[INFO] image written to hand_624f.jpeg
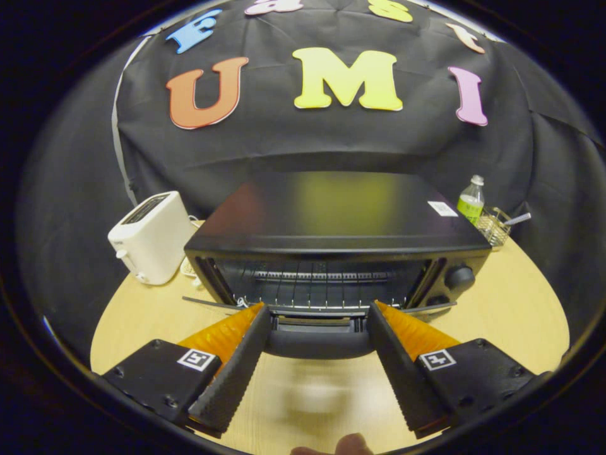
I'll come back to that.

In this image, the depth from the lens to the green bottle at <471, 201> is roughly thirty-four centimetres.
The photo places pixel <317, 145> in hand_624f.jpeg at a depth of fifty-six centimetres.
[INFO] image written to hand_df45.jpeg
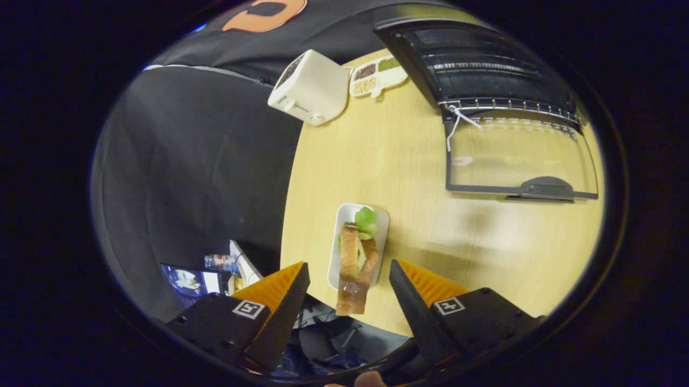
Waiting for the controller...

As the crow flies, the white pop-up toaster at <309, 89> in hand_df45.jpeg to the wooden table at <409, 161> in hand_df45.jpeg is twenty-five centimetres.
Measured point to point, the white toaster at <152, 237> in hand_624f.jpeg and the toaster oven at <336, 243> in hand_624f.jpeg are thirty-eight centimetres apart.
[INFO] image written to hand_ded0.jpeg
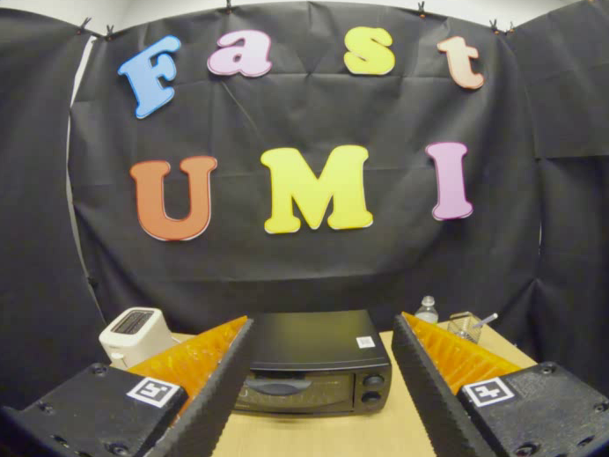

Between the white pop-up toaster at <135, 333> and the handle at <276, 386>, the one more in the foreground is the handle.
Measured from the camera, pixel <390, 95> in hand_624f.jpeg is forty-five centimetres away.
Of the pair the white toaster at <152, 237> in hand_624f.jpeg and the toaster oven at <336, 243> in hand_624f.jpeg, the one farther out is the white toaster.
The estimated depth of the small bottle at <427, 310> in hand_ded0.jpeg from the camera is sixty-eight centimetres.
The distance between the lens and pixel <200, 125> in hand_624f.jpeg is fifty-one centimetres.
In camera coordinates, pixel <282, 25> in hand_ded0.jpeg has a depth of seventy-seven centimetres.
